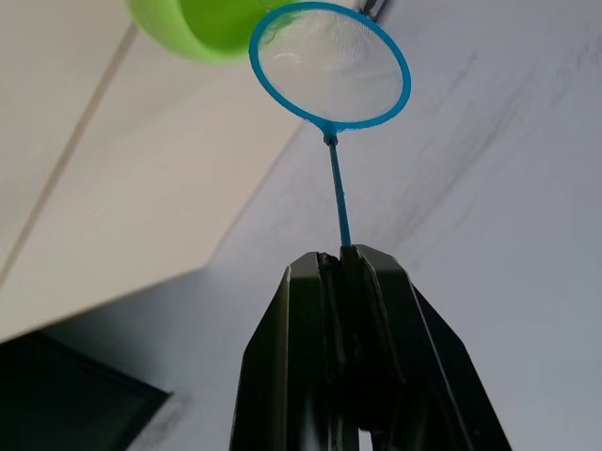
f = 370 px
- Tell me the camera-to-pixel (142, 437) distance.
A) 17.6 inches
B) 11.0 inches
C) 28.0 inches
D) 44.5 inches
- C
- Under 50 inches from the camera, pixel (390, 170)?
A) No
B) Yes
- B
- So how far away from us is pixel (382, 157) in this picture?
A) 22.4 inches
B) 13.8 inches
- A
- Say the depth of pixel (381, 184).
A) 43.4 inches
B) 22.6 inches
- B
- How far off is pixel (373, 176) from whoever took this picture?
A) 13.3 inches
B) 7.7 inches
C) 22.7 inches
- C
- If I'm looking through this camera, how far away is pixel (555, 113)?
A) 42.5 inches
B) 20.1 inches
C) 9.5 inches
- B
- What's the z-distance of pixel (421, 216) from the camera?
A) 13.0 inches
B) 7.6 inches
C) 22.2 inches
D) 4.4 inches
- C
